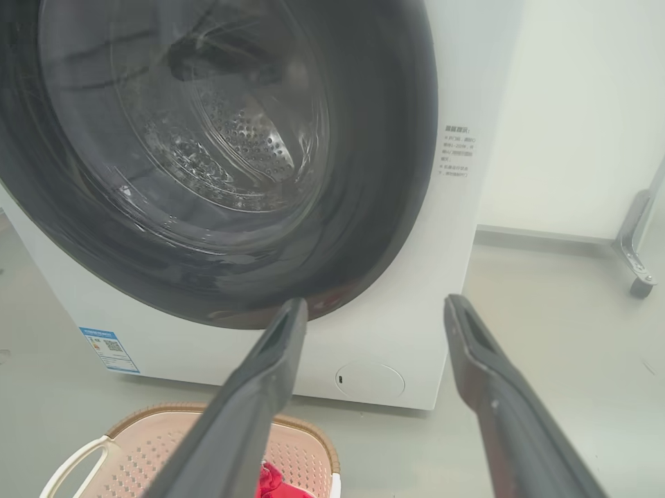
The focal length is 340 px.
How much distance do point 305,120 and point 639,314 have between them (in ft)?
3.01

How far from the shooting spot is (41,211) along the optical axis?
1.336 ft

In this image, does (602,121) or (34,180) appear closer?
(34,180)

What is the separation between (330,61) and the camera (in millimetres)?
280

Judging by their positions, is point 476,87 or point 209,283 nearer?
point 476,87

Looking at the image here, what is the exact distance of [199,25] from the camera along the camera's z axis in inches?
13.04

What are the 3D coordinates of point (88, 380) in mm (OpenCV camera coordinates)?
(-481, 260, 702)

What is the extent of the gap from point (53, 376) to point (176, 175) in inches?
22.98

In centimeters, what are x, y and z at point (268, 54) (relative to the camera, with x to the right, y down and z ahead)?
(-5.8, -17.8, 33.5)

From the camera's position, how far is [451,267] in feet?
1.29

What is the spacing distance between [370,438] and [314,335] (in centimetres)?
22.0

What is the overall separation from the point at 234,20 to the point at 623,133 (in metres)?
0.97

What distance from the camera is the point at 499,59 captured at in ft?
0.92

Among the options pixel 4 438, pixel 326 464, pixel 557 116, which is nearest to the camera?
pixel 326 464

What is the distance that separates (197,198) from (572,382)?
74.4cm

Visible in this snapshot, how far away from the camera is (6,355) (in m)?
0.77

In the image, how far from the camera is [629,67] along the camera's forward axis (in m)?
0.74

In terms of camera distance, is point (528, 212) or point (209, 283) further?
point (528, 212)

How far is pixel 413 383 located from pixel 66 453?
587 mm

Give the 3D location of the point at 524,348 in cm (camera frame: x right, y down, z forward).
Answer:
(42.2, 22.0, 70.2)

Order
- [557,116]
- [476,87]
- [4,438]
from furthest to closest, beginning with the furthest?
[557,116] → [4,438] → [476,87]

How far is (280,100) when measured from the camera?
0.36 metres

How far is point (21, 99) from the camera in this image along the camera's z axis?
1.198 feet
